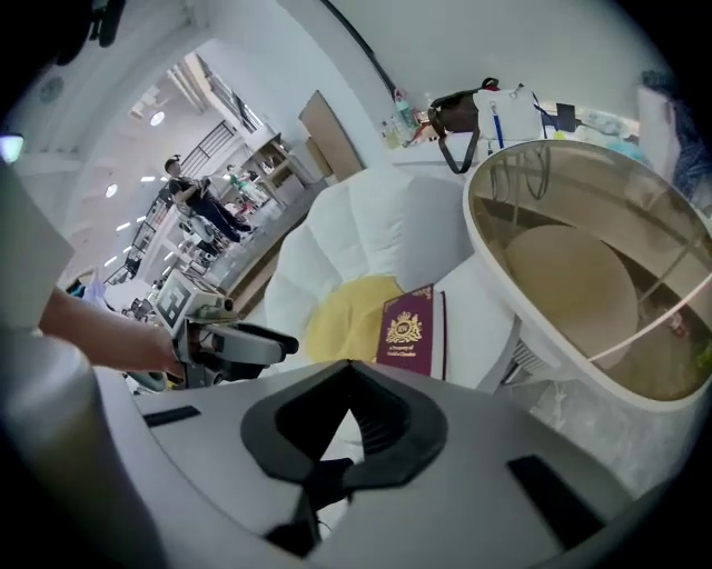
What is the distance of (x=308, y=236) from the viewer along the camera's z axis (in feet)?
2.385

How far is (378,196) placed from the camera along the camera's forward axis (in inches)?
19.97

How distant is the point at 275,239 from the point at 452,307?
187.7cm

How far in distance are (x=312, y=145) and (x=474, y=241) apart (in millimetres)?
2158

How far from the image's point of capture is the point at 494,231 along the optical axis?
0.284 meters

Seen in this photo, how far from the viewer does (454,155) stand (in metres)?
0.601

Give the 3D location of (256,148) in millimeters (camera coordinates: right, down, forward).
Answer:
(-1154, -1592, 1553)

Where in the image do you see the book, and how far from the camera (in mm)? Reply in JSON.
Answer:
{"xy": [408, 331], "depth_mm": 309}

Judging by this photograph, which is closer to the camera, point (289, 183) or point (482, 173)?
point (482, 173)

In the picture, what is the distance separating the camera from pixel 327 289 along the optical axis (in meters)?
0.723

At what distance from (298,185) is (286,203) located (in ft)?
1.144

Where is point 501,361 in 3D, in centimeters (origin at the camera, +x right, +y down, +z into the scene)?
(25.8, 14.2, 21.8)

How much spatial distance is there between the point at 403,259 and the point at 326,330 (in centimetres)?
35.9

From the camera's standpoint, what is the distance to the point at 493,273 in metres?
0.183

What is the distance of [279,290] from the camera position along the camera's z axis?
2.418 feet

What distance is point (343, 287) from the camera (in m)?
0.689

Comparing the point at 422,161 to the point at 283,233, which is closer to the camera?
the point at 422,161
